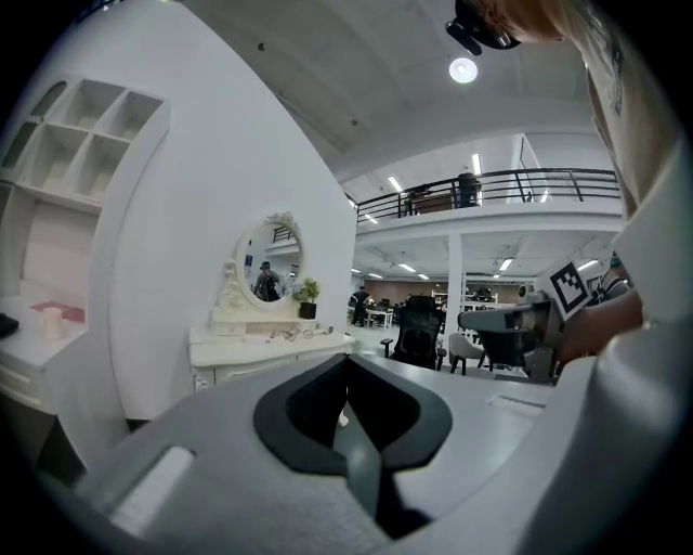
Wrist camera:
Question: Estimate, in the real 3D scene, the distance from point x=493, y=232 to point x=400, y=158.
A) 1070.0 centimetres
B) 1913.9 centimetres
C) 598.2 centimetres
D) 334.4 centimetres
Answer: D

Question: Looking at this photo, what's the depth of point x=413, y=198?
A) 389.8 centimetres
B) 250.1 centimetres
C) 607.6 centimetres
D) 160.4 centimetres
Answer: A

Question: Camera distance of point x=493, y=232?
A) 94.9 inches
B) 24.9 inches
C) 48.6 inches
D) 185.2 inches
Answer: A

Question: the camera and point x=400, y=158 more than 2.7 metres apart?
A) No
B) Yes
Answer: B

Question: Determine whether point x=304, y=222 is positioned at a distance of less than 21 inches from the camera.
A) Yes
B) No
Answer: B

